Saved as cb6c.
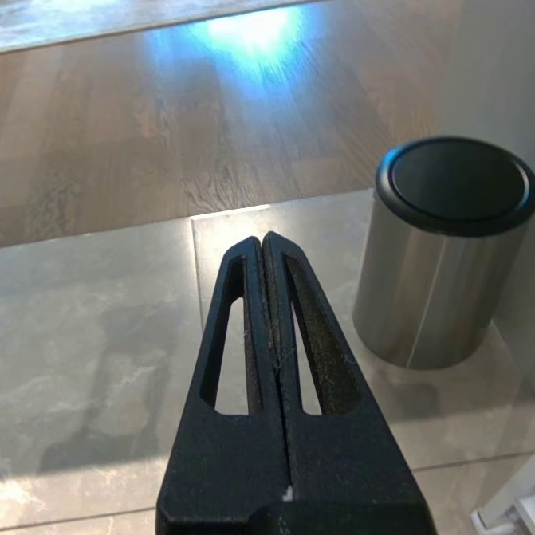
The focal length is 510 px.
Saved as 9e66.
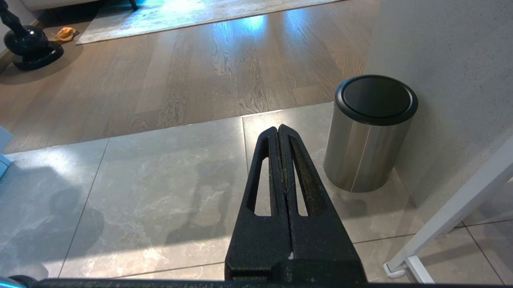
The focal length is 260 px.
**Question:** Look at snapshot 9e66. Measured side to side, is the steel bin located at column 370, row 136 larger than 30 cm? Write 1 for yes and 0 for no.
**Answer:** 0

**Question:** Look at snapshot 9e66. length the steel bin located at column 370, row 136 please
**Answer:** 35.2 cm

